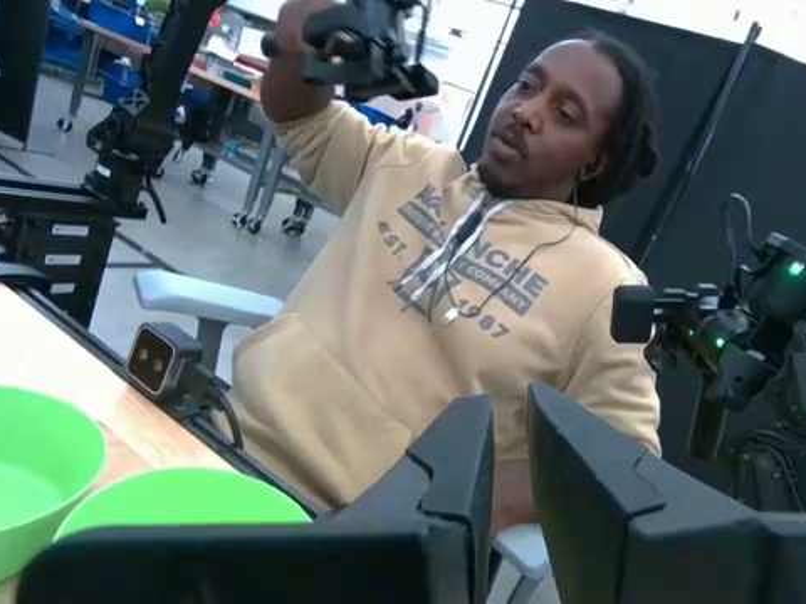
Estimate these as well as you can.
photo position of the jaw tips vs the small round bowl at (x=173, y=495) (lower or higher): Higher
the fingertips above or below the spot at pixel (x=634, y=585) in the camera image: Above
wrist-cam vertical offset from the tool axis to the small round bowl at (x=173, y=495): Down 14.8cm
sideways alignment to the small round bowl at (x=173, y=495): Left 16.8cm
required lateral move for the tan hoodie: Left
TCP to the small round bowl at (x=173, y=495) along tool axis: 15.2cm
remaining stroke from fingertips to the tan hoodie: 41.3cm
